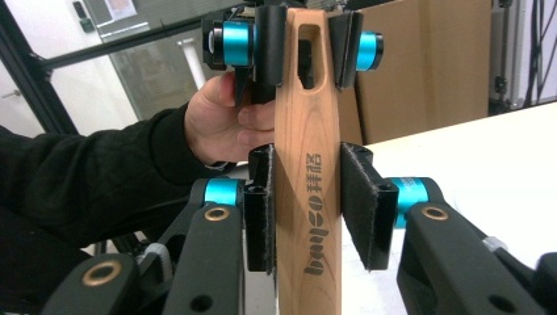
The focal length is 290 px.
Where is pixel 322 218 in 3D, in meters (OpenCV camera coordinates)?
(0.015, 0.020, 0.094)

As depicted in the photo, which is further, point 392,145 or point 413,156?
point 392,145

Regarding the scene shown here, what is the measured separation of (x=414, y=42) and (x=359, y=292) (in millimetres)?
1660

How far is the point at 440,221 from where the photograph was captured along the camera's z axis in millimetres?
67

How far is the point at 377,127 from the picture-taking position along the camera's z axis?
5.745 ft

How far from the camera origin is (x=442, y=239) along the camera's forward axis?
2.43 inches

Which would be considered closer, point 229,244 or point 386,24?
point 229,244

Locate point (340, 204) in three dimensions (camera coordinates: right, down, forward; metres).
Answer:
(0.022, 0.016, 0.097)

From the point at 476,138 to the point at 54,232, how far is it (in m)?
0.627

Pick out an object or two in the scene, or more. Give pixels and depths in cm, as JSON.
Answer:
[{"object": "wooden handle", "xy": [306, 171], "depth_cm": 9.2}]

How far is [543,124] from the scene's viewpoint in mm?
455

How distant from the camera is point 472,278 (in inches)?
2.02

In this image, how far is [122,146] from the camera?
33.6cm

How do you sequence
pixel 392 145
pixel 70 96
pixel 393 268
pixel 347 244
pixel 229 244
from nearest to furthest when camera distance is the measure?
pixel 229 244 < pixel 393 268 < pixel 347 244 < pixel 392 145 < pixel 70 96

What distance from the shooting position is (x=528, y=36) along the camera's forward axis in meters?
1.019

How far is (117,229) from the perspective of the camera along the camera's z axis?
43.7cm

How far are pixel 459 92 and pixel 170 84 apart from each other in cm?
227.6

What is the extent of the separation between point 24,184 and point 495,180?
56.6 cm
